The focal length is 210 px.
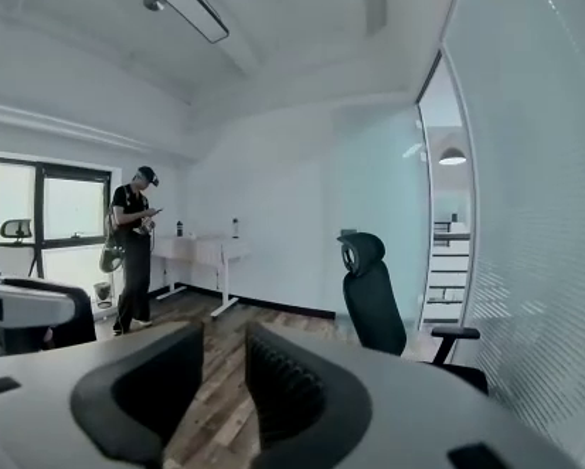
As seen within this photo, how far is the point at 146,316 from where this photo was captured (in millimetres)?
1889

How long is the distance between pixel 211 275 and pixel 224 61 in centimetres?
315.2

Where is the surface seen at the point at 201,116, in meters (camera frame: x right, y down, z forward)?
(-1.309, -1.826, 2.771)

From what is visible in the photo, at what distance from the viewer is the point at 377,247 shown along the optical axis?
106.2 cm

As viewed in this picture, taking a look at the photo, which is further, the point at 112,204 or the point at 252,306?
the point at 252,306

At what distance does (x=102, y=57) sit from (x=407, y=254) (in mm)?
4084

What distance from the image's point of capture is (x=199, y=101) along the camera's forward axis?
277.6 cm

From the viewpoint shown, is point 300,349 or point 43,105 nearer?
point 300,349

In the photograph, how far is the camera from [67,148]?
128.8 centimetres

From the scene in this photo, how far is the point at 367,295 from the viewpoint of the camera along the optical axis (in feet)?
2.927

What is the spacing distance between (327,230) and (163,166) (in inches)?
96.17

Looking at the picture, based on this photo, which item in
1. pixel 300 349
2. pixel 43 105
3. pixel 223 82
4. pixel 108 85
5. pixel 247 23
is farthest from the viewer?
pixel 223 82

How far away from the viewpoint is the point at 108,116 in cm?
160.1

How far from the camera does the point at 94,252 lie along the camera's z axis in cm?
192.7

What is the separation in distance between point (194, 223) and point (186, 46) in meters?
2.475

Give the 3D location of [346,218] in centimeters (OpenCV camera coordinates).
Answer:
(58.7, -16.4, 237.3)

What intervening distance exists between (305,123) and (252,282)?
82.43 inches

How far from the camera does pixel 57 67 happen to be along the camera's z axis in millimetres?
882

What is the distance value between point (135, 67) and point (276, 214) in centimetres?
273.7

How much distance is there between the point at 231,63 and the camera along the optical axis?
95.61 inches

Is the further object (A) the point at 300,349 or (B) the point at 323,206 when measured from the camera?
(B) the point at 323,206

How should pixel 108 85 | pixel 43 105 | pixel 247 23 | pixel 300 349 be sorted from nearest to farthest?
pixel 300 349
pixel 43 105
pixel 108 85
pixel 247 23

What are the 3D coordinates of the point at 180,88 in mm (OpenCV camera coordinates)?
(-1637, -2334, 2591)
